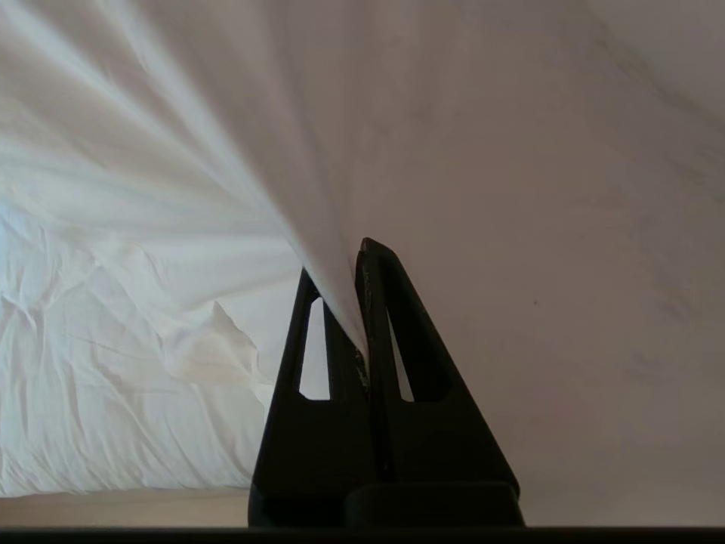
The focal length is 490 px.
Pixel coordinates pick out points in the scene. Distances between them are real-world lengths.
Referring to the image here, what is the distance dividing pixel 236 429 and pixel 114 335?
0.695ft

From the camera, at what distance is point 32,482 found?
700 mm

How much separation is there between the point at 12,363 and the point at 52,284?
15.3cm

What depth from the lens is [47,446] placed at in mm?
669

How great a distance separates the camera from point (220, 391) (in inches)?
22.17

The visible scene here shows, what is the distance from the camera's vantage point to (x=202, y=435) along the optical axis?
0.581 m

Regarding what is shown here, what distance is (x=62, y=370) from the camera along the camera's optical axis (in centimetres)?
64.7

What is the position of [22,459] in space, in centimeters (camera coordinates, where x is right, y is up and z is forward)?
(-51.9, -28.7, 69.2)

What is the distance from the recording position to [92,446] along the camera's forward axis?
64.3cm

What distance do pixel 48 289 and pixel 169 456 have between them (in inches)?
11.56

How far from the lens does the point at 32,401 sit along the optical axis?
672 millimetres

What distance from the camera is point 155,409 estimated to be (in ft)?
1.972

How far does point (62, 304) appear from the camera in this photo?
641 millimetres

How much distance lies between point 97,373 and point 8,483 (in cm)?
30.0

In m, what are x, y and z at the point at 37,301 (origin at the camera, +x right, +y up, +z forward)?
(-0.469, -0.042, 0.659)

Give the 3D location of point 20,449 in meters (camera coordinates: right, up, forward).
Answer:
(-0.521, -0.270, 0.690)
